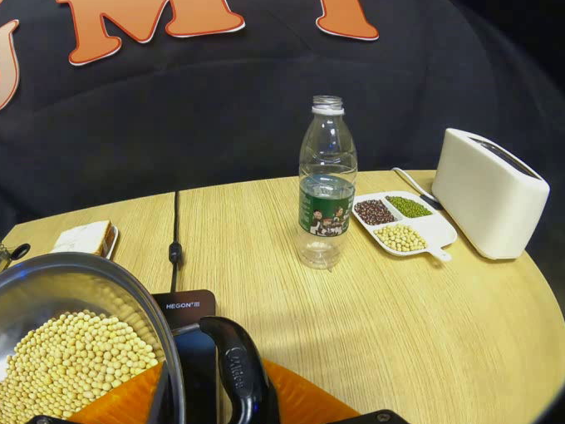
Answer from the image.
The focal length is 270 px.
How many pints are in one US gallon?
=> Eight pints
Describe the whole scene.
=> A wooden table stands in front of a dark cloth with large orange letters on it. On the table are a clear plastic bottle, a divided plate of beans, a white toaster, a black device with a cord and what looks like a slice of bread. A metal pot of pale yellow beans is in the foreground at the lower left.
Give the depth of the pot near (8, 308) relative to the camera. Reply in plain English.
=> The depth is 132 mm.
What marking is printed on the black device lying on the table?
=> The word HEGON in light letters
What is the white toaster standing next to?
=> It is next to a white divided plate holding beans.
